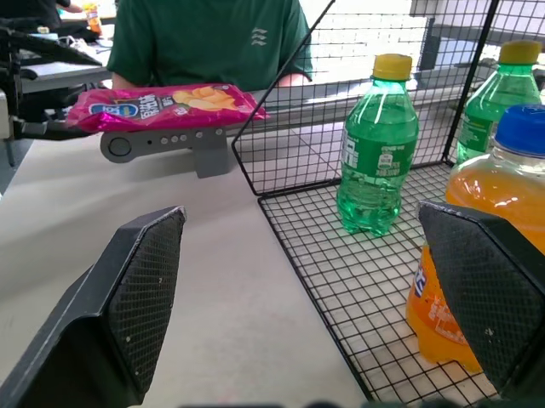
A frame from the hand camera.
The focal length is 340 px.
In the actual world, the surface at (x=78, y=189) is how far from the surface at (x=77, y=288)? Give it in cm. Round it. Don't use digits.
forty-three centimetres

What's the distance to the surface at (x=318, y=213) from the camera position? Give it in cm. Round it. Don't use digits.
thirty-eight centimetres

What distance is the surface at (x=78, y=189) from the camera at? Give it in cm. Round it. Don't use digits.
forty-three centimetres

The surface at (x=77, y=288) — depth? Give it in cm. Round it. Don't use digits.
six centimetres

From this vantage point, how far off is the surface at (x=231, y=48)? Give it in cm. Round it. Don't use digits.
eighty-five centimetres

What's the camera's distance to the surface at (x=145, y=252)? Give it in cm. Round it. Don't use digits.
seven centimetres

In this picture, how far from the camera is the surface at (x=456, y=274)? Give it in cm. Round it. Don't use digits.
eight centimetres

